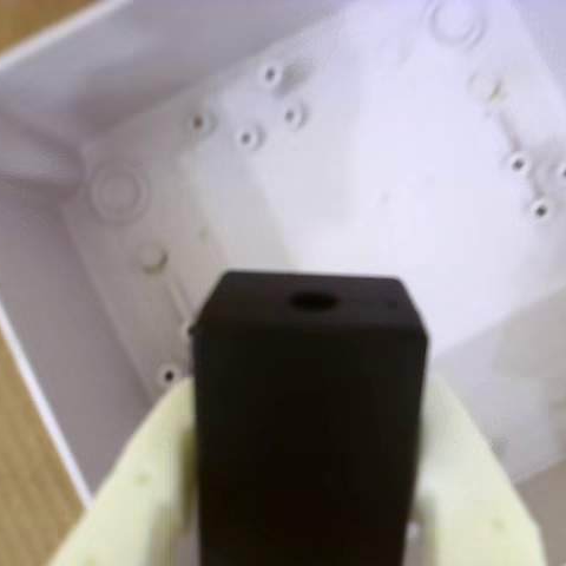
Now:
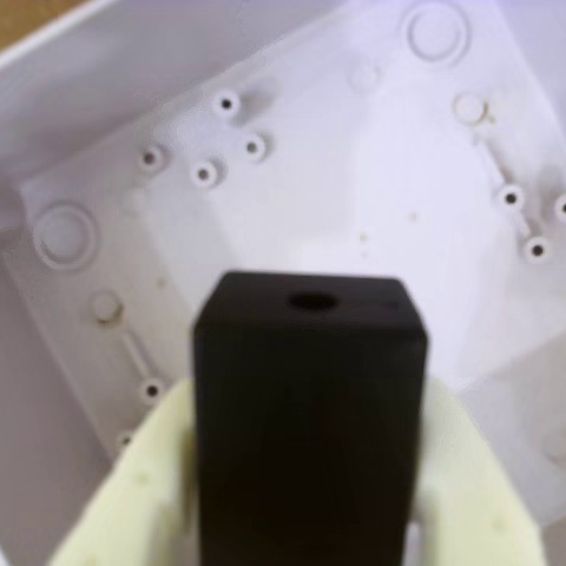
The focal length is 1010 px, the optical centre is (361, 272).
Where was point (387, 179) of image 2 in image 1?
[408, 147]
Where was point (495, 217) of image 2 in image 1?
[504, 180]
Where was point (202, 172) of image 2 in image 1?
[245, 137]
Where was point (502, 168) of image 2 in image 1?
[511, 137]
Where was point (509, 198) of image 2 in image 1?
[517, 164]
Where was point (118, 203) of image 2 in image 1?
[168, 162]
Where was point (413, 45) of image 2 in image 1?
[435, 29]
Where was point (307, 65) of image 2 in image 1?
[340, 45]
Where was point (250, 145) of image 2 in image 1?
[289, 113]
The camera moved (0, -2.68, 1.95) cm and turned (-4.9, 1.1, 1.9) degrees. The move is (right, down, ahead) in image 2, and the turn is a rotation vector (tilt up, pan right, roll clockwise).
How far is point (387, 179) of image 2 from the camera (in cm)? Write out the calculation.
Match in image 1: (408, 147)
Lens distortion: small
With the camera's turn undone = (408, 147) rotated by (4.9, -1.1, -1.9) degrees = (383, 57)
Shift in y = 57 - 179 = -122 px
Pixels from centre = 57 - 272 = -215 px
Depth = (focal length · move down - pixels from centre · move ahead) / shift = (1010 · (-2.68) - (-215) · 1.95) / (-122) = (-2706.8 - (-419.25)) / (-122) = -2287.55 / (-122) = 18.8 cm
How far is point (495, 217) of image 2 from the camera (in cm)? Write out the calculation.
Match in image 1: (504, 180)
Lens distortion: small
With the camera's turn undone = (504, 180) rotated by (4.9, -1.1, -1.9) degrees = (481, 88)
Shift in y = 88 - 217 = -129 px
Pixels from centre = 88 - 272 = -184 px
Depth = (focal length · move down - pixels from centre · move ahead) / shift = (1010 · (-2.68) - (-184) · 1.95) / (-129) = (-2706.8 - (-358.8)) / (-129) = -2348 / (-129) = 18.2 cm
